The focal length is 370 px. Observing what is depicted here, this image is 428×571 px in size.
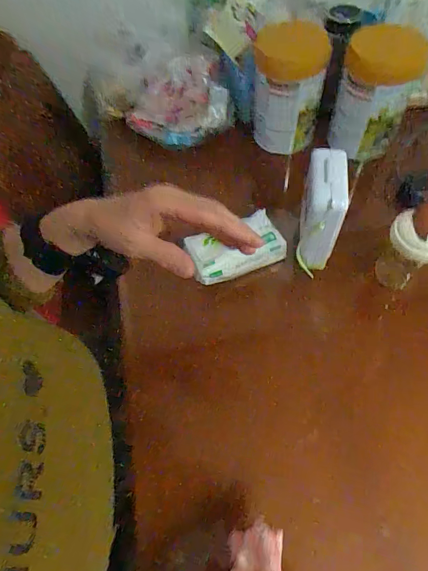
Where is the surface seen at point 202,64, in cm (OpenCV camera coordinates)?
(-2.3, -43.3, 71.6)

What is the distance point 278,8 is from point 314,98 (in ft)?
0.964

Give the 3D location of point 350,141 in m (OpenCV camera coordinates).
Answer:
(0.271, -0.286, 0.726)

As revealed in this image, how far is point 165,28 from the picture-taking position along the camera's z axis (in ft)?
2.341

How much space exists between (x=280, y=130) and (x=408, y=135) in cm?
23.8

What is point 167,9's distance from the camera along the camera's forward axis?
0.691 m

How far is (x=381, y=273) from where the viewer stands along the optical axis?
0.604m

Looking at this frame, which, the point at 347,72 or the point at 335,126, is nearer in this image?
the point at 347,72

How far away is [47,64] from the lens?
80.0cm

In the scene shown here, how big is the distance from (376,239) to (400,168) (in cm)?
20.6

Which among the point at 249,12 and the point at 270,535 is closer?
the point at 270,535

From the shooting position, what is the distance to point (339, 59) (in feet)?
2.103

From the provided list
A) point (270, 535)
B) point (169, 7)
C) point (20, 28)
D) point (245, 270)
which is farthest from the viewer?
point (20, 28)

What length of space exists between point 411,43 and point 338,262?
1.177 feet

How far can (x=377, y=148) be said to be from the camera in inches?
28.18

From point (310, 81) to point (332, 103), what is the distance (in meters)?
0.059

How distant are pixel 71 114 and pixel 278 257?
1.971ft

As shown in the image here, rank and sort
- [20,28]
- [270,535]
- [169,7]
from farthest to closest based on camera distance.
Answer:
[20,28] → [169,7] → [270,535]

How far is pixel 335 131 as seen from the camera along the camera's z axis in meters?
0.725

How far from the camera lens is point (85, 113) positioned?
0.837 m

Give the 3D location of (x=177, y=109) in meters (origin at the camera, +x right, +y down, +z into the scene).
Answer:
(-0.075, -0.357, 0.741)

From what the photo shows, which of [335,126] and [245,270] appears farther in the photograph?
[335,126]

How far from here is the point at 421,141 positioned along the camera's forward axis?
0.683 m
